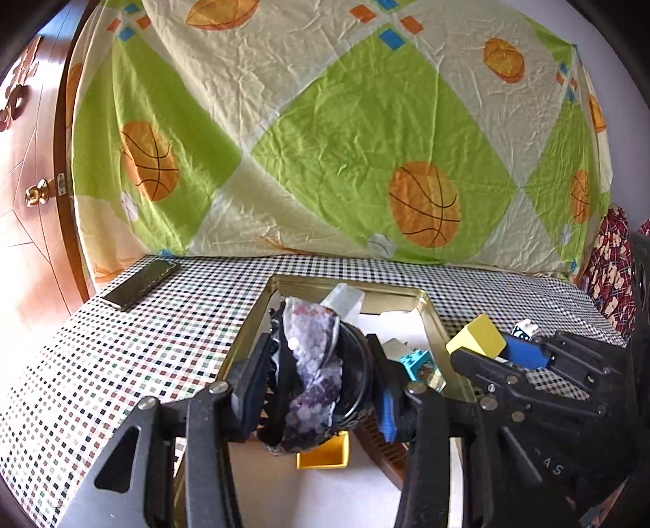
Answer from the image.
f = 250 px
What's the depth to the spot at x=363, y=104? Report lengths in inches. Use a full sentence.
In camera coordinates, the spot at x=363, y=104 has a depth of 12.5 in.

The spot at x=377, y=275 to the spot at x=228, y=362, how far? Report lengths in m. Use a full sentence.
From the spot at x=377, y=275 to the spot at x=228, y=362 it is 0.311 m.

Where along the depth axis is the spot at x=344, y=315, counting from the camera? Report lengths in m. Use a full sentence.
The spot at x=344, y=315 sits 0.203 m from the camera.

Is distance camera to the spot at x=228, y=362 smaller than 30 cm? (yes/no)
yes

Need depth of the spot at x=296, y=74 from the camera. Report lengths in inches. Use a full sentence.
The range from the camera to the spot at x=296, y=74 is 11.4 in.

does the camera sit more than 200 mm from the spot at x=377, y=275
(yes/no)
yes

